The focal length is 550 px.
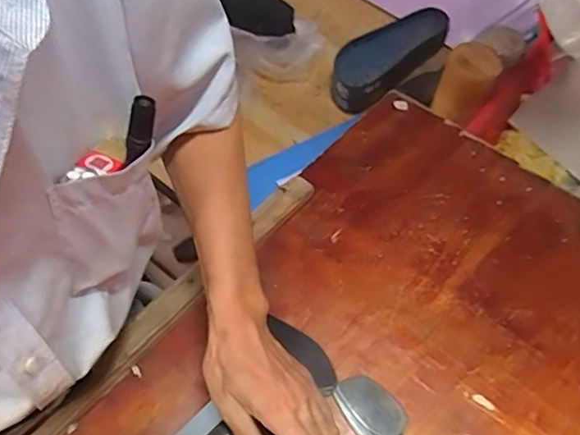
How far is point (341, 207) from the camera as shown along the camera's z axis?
25.82 inches

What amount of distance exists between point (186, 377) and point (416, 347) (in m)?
0.235

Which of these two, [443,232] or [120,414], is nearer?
[120,414]

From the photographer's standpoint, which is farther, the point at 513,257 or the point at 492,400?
the point at 513,257

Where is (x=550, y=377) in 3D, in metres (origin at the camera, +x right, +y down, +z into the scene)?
(0.266, 0.163, 0.542)

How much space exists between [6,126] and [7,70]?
23 mm

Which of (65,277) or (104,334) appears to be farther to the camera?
(104,334)

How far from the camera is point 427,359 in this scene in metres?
0.550

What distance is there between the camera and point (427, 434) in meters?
0.511

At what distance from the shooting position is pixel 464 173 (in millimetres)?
689

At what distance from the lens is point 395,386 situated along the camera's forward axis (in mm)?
534

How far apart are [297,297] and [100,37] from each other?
349mm

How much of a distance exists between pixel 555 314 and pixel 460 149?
0.241m

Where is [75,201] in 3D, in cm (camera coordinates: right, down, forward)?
(-12.7, -0.9, 33.2)

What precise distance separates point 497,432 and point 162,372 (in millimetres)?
332

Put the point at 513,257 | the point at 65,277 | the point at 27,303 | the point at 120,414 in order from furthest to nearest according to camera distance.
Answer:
the point at 513,257 → the point at 120,414 → the point at 65,277 → the point at 27,303

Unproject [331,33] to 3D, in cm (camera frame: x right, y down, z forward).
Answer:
(8.4, -37.0, 113.6)

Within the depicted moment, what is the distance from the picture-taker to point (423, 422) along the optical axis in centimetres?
51.6

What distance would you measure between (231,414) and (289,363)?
0.065 meters

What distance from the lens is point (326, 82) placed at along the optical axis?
108.3cm

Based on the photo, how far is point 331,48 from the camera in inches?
43.47

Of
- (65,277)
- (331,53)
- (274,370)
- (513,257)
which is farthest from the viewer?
(331,53)

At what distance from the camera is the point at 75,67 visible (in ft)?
1.042
